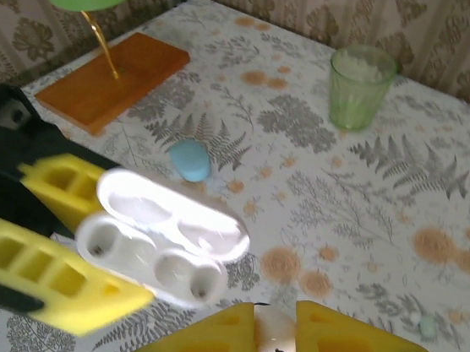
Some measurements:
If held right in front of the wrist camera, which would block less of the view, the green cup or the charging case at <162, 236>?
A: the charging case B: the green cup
A
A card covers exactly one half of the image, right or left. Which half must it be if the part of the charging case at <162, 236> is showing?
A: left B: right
B
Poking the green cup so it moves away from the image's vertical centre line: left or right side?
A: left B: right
A
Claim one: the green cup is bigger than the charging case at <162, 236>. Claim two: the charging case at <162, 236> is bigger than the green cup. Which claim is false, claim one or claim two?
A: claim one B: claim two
B
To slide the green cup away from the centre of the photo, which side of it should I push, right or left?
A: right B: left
B
